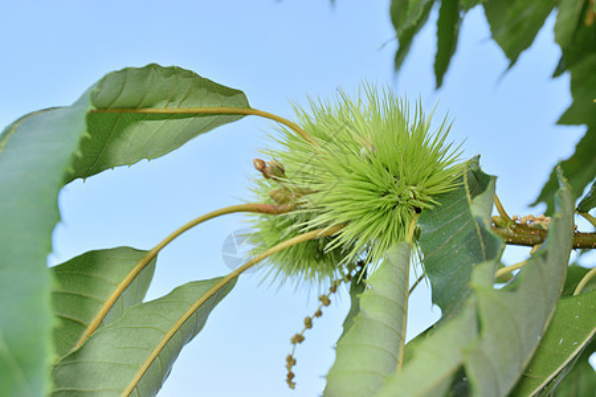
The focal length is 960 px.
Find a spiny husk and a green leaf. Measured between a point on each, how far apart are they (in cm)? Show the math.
Spiny husk: pixel (354, 179), depth ≈ 30.1 cm
Green leaf: pixel (151, 123), depth ≈ 29.6 cm
Gap in the image plane ≈ 6.5 cm
Depth gap = 30.1 - 29.6 = 0.5 cm
Distance = sqrt(gap in the image plane^2 + depth gap^2) = sqrt(6.5^2 + 0.5^2) = 6.5 cm
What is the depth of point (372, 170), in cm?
30.0
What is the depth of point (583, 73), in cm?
38.3
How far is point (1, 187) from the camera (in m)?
0.214
